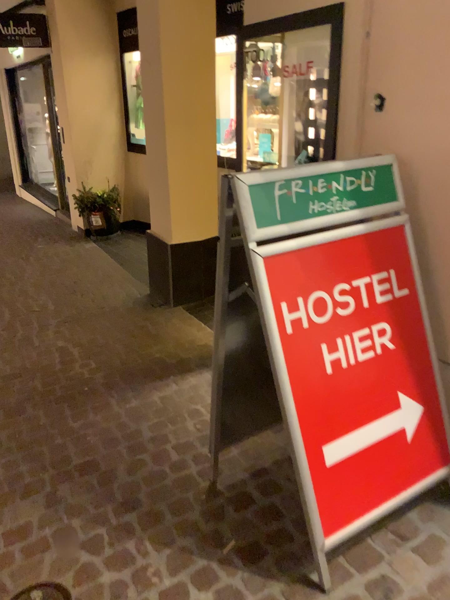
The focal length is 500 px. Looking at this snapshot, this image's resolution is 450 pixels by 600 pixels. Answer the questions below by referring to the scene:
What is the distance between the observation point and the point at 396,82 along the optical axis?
1.61 m

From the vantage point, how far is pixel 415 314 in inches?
62.1

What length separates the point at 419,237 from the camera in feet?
5.39

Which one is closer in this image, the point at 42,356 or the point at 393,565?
the point at 393,565

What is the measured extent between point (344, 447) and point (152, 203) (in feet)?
8.27

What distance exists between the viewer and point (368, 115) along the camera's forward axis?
5.71ft

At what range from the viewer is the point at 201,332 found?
3307mm

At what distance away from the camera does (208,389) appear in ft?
8.34

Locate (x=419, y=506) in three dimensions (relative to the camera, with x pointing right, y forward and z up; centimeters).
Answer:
(66, 167, -72)

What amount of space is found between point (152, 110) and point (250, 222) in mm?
2299

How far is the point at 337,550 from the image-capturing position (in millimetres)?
1463

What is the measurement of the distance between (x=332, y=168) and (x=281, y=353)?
568 mm

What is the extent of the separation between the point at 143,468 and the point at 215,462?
30 cm

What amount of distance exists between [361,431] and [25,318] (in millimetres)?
2982

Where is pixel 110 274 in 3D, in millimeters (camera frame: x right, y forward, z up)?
(-1082, 4715, 182)

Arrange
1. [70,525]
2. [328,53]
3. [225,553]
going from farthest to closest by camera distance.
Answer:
[328,53] > [70,525] > [225,553]

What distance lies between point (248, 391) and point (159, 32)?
2.27 m

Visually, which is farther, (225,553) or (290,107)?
(290,107)

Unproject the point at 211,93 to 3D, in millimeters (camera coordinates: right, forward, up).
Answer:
(-89, 3389, 1364)

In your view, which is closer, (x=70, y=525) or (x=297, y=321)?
(x=297, y=321)

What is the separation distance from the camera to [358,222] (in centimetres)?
148

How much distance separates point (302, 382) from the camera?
136cm

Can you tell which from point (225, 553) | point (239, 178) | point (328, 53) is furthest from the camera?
point (328, 53)
